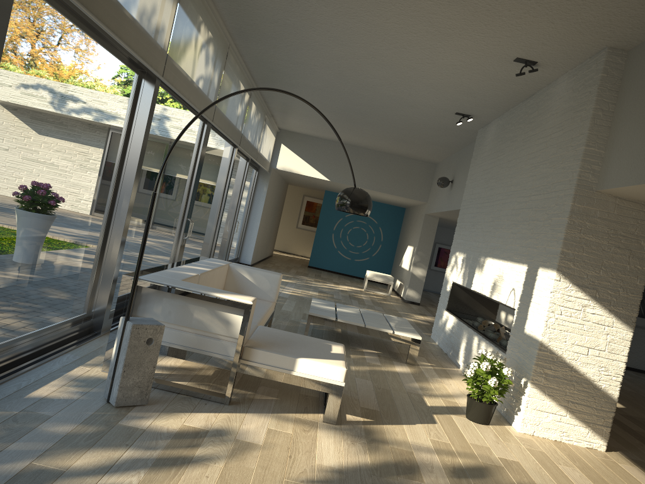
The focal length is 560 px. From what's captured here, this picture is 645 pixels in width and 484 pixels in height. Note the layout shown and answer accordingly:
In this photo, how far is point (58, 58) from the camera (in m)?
3.16

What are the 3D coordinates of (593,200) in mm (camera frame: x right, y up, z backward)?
(2081, 262, -4296)

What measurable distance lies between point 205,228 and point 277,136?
501 cm

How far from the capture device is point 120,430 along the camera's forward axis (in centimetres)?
282

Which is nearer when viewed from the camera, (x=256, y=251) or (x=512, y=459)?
(x=512, y=459)

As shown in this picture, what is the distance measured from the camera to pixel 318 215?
1932cm

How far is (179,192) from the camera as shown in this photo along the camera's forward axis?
19.3 feet

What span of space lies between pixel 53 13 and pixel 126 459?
2335mm

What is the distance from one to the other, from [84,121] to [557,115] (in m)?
3.93

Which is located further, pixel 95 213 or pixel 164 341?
pixel 95 213

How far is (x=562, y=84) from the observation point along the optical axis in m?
5.05

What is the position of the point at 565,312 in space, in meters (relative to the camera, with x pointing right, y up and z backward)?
(1.87, -0.60, -4.31)

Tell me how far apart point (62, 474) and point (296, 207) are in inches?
675

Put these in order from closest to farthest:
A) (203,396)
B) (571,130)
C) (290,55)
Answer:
(203,396), (571,130), (290,55)

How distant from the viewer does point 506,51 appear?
191 inches

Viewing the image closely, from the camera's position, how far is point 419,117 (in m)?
8.04

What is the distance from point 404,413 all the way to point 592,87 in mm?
2915

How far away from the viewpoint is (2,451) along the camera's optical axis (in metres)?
2.37

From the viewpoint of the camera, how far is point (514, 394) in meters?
4.56

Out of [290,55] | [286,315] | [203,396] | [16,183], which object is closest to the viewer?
[16,183]

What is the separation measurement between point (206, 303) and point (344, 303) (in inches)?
244

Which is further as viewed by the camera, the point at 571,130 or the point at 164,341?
the point at 571,130

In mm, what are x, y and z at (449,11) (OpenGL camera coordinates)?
(977, 1716, -4298)
